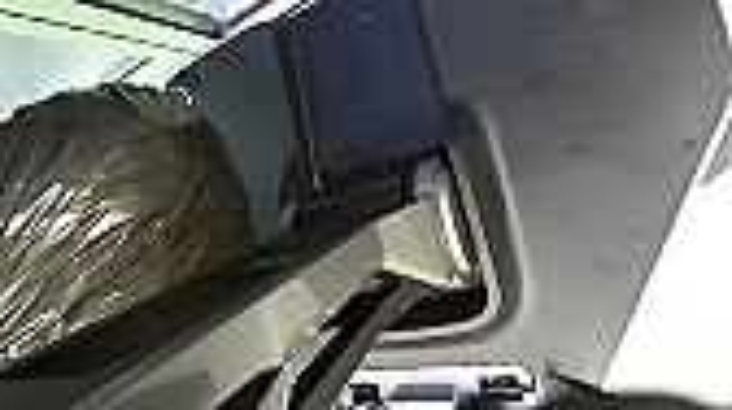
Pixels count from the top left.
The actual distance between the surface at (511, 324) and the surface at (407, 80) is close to 11.1 in.
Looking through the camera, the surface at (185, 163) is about 10.9 in away.
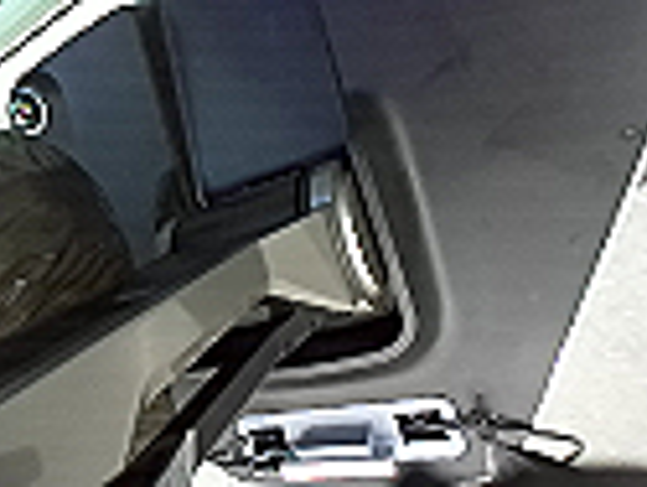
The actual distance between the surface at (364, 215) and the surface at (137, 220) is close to 11.2 in.
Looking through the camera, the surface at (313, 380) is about 18.1 in away.
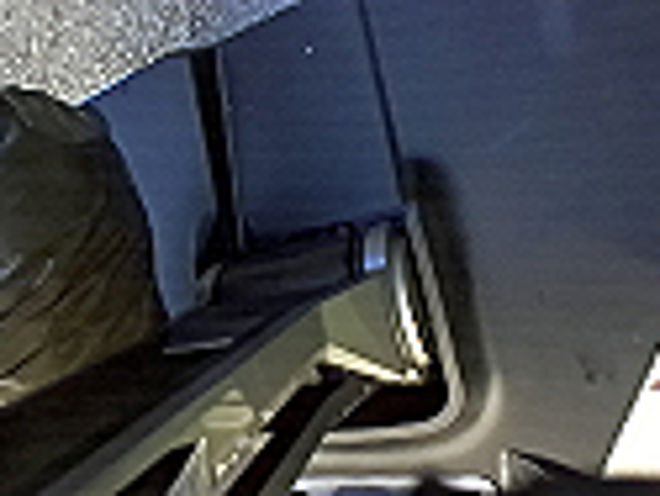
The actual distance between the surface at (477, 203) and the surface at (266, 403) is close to 10.2 in.
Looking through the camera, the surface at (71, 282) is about 9.9 in away.
